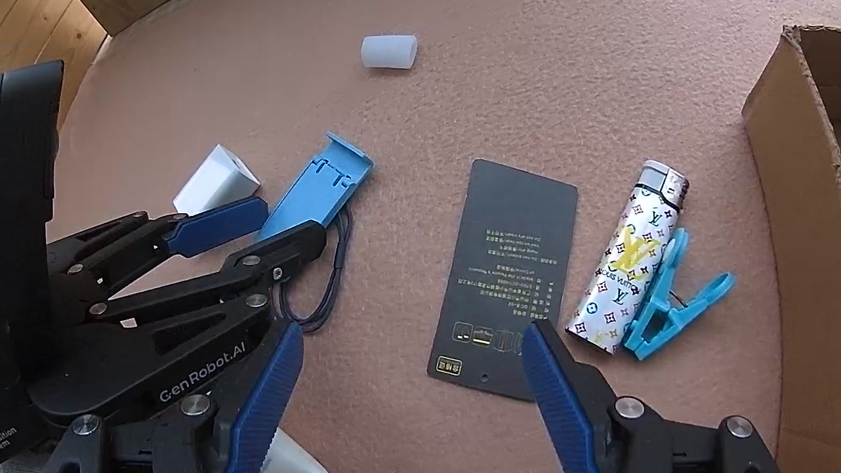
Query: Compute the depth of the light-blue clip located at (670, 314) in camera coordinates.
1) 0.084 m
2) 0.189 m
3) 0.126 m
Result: 3
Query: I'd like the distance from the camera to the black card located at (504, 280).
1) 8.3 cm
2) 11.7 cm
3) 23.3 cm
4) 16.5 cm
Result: 4
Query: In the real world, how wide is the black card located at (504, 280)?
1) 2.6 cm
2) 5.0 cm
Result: 2
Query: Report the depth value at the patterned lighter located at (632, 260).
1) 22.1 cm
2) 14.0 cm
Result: 2
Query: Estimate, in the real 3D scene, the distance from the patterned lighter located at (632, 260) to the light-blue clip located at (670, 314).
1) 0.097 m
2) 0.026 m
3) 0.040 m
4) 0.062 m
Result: 2
